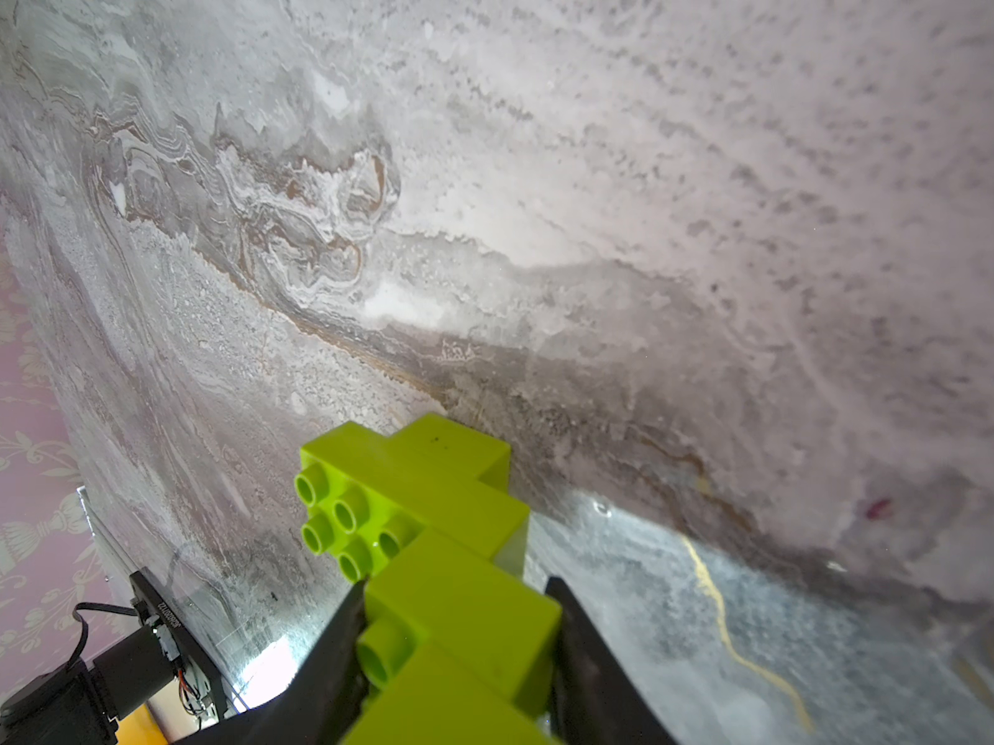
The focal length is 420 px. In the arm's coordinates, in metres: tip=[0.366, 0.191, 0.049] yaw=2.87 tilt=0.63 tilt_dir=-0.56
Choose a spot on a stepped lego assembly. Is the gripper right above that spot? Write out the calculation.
Stepped lego assembly: pixel (424, 491)
Where the gripper would land: (531, 512)
Offset right in the image ≈ -0.014 m
Offset up in the image ≈ 0.018 m
Image right, in the arm's axes = (cos(yaw), sin(yaw)) = (cos(2.87), sin(2.87)) = (-0.963, 0.268)
Image up, in the arm's axes = (-sin(yaw), cos(yaw)) = (-0.268, -0.963)
Move = offset right × image right + offset up × image up = -0.014 × (-0.963, 0.268) + 0.018 × (-0.268, -0.963) = (0.009, -0.021) m
Target = tip + move = (0.366, 0.191) + (0.009, -0.021) = (0.375, 0.170) m
Distance to move = √(0.009² + (-0.021)²) = 0.023 m
Lined up (within 0.02 m)? 0.023 ≥ 0.02, so no
